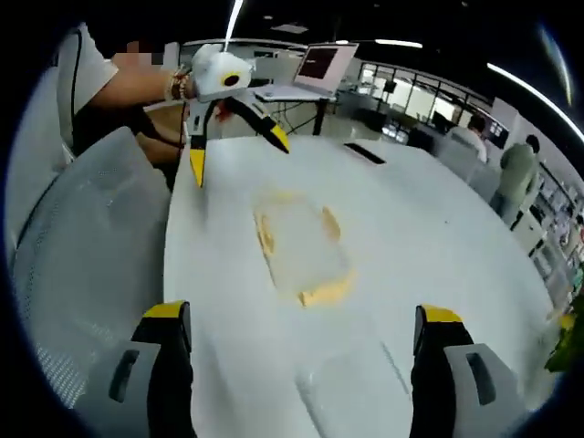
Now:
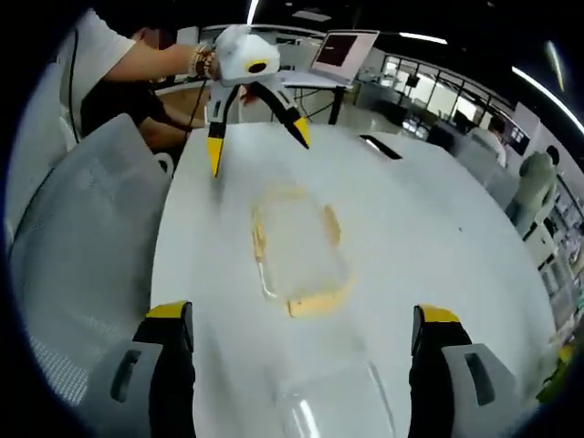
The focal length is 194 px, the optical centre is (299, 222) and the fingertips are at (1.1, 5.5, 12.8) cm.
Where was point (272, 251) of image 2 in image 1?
[280, 249]
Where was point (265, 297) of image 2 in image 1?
[277, 291]
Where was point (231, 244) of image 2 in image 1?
[236, 246]
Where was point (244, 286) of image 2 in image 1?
[256, 283]
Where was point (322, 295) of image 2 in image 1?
[330, 287]
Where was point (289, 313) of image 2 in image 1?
[302, 304]
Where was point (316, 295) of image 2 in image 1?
[324, 287]
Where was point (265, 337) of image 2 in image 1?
[281, 327]
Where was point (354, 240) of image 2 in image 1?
[353, 238]
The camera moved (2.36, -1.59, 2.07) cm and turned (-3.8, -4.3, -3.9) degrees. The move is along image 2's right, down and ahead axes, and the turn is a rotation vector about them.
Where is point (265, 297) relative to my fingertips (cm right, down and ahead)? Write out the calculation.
Same point in image 1: (277, 291)
Lens distortion: small
With the camera's turn undone = (277, 291) rotated by (3.8, 4.3, 3.9) degrees = (288, 275)
Disparity in x = 288 - 265 = 23 px
Pixels from centre = 288 - 299 = -11 px
Depth = (focal length × move right - pixels from centre × move ahead) / disparity = (194 × 2.36 - (-11) × 2.07) / 23 = (457.84 - (-22.77)) / 23 = 480.61 / 23 = 20.9 cm
Right of the camera ≈ -4.0 cm
Down from the camera ≈ 8.8 cm
Offset = (right, down, depth) - fingertips = (-4.0, 8.8, 20.9) - (1.1, 5.5, 12.8) = (-5.1, 3.3, 8.1) cm
If I closed now, would that point be between the fingertips? no
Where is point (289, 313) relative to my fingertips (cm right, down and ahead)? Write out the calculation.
Same point in image 1: (302, 304)
Lens distortion: small
With the camera's turn undone = (302, 304) rotated by (3.8, 4.3, 3.9) degrees = (311, 290)
Disparity in y = 290 - 313 = -23 px
Pixels from centre = 290 - 222 = 68 px
Depth = (focal length × move down - pixels from centre × move ahead) / disparity = (194 × (-1.59) - 68 × 2.07) / (-23) = (-308.46 - 140.76) / (-23) = -449.22 / (-23) = 19.5 cm
Right of the camera ≈ -1.1 cm
Down from the camera ≈ 10.0 cm
Offset = (right, down, depth) - fingertips = (-1.1, 10.0, 19.5) - (1.1, 5.5, 12.8) = (-2.2, 4.5, 6.7) cm
If I closed now, would that point be between the fingertips? no
